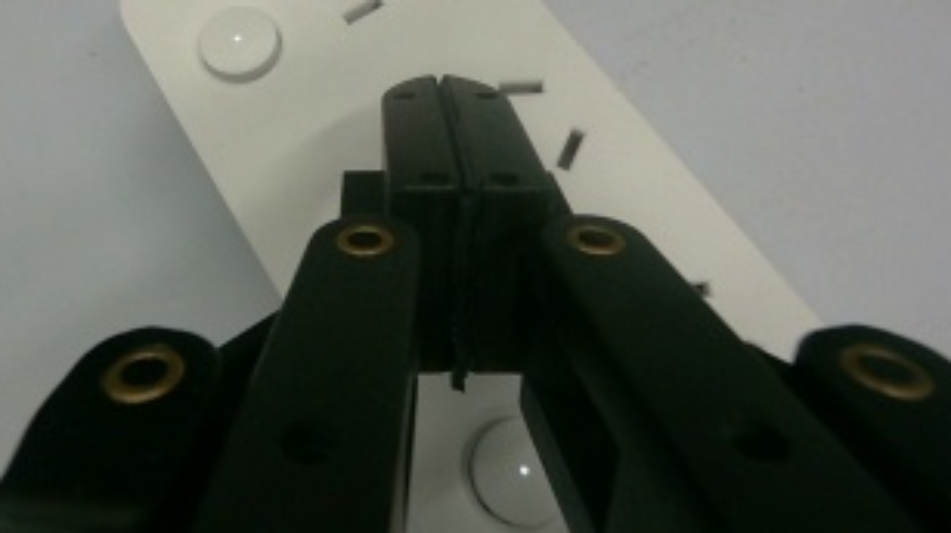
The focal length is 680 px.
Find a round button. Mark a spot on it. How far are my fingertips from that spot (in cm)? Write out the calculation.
Where the fingertips would meet: pixel (450, 182), depth ≈ 11.2 cm
Round button: pixel (236, 38), depth ≈ 12.5 cm
Forward = object depth - fingertip depth = 12.5 - 11.2 = 1.3 cm
Right of the fingertips ≈ -3.8 cm
Down from the fingertips ≈ -2.7 cm
Total distance = √(forward² + right² + down²) = √(1.3² + (-3.8)² + (-2.7)²) = 4.8 cm
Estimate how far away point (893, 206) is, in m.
0.142
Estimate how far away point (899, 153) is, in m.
0.146
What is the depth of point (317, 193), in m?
0.115
